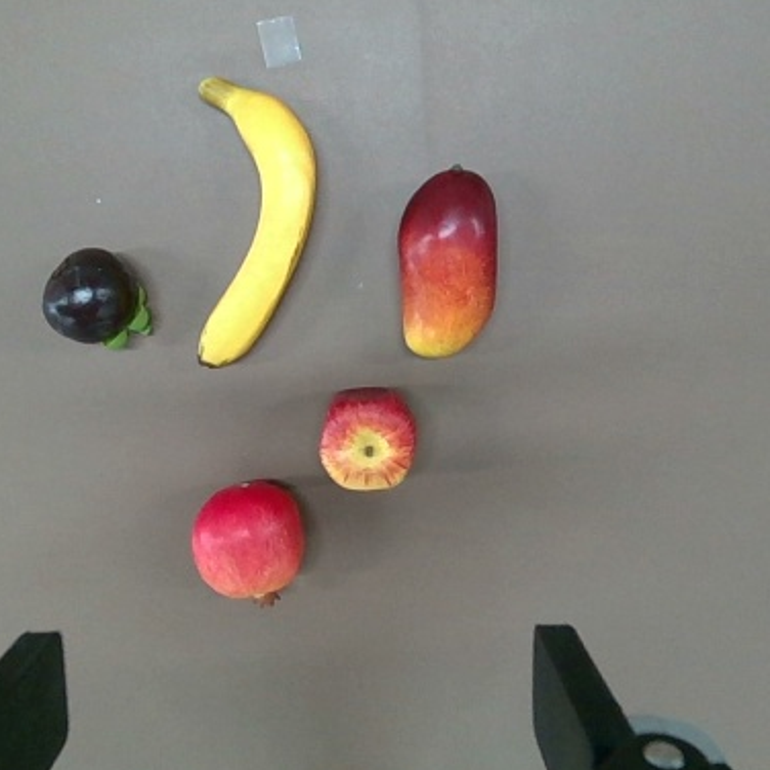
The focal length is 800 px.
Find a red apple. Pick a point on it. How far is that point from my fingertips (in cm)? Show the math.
Where the fingertips would meet: at (304, 646), depth ≈ 16.4 cm
Red apple: at (369, 435), depth ≈ 51.0 cm
Ahead = object depth − fingertip depth = 51.0 − 16.4 = 34.6 cm
Right of the fingertips ≈ 2.0 cm
Down from the fingertips ≈ -0.6 cm
Distance = √(ahead² + right² + down²) = √(34.6² + 2.0² + (-0.6)²) = 34.7 cm
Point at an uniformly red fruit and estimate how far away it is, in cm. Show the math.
Position in the image: (250, 541)
Edge pixels: (248, 482), (248, 599)
Span in pixels = 599 − 482 = 117 px
Actual span ≈ 7.8 cm
Distance from the camera = focal length × actual span ÷ span in pixels = 800 × 7.8 ÷ 117 = 53.3 cm
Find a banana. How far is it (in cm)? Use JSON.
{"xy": [277, 142], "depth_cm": 50.6}
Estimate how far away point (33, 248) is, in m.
0.554
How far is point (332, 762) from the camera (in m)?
0.630
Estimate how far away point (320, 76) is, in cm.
52.6
